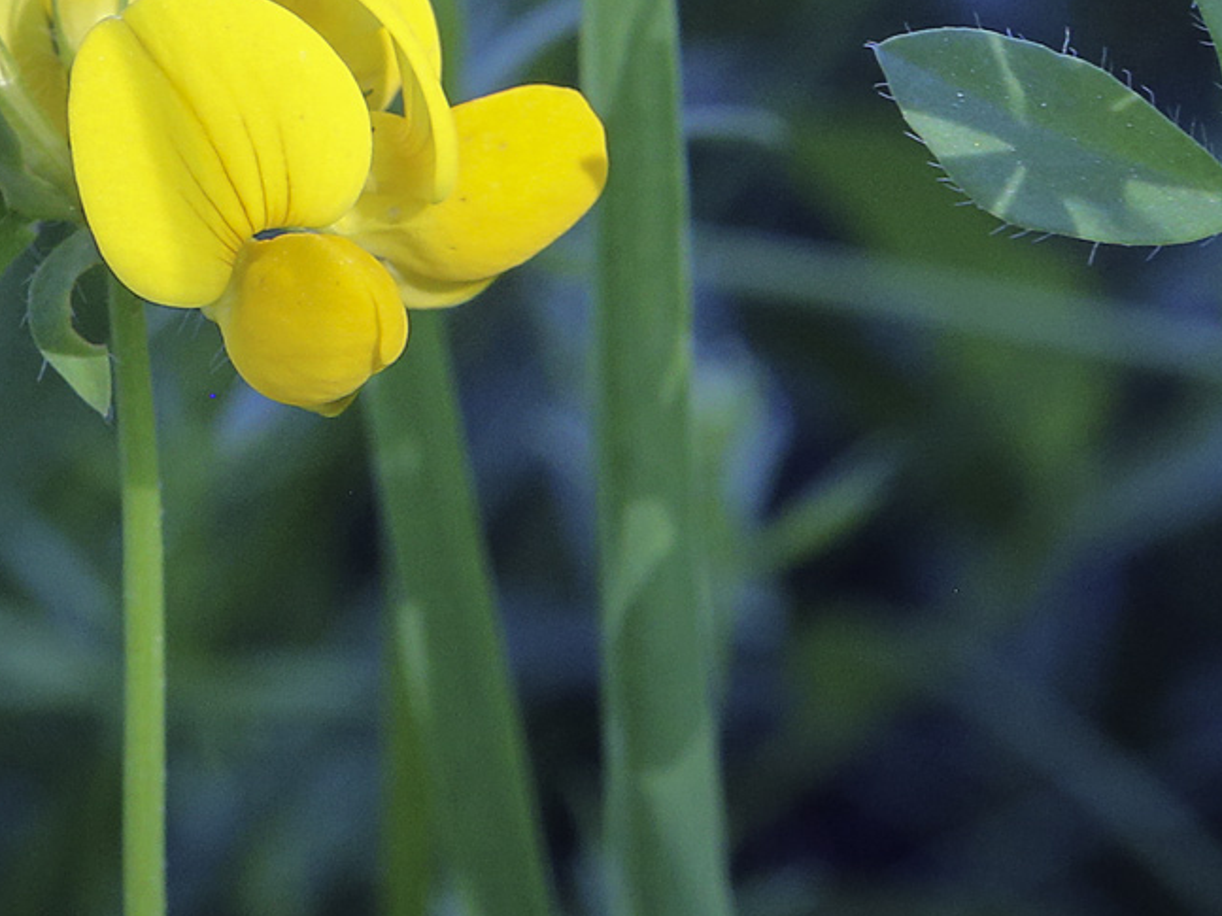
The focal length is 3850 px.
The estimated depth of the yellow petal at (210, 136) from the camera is twelve centimetres.
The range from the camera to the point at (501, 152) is thirteen centimetres.
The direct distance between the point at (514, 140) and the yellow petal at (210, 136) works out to one centimetre.
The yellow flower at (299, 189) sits thirteen centimetres from the camera.
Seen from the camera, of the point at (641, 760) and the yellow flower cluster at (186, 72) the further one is the point at (641, 760).
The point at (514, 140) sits thirteen centimetres from the camera.
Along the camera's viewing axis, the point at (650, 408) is fifteen centimetres out.
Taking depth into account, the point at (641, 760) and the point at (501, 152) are three centimetres apart.
